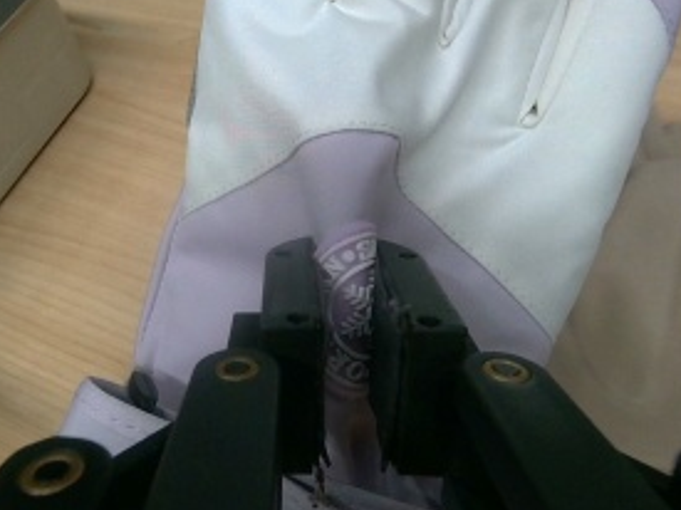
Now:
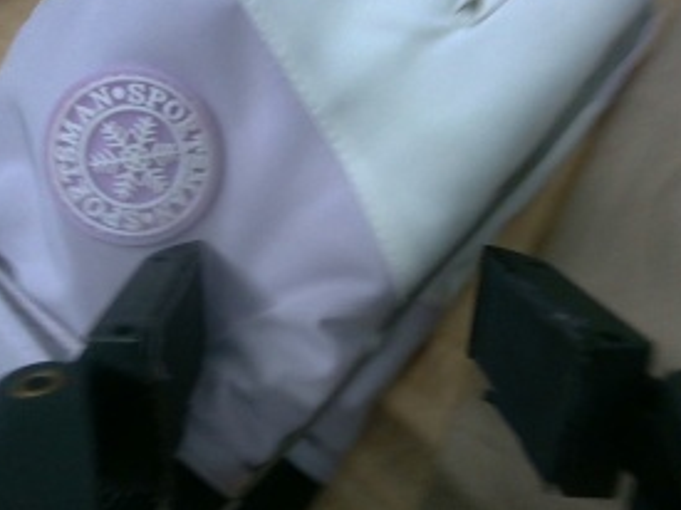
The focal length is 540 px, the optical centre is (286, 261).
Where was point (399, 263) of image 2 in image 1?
moved
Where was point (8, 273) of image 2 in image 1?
hidden
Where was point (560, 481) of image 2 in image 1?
on the gripper
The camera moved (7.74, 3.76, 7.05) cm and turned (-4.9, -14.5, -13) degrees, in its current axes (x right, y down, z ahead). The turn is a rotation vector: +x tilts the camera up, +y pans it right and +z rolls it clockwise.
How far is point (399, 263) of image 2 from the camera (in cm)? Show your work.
Same point in image 1: it moved, so can't triangulate
Depth by eye ≈ 10.7 cm
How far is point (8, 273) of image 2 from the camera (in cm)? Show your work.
Same point in image 1: hidden, so can't triangulate
Depth by eye ≈ 11.5 cm
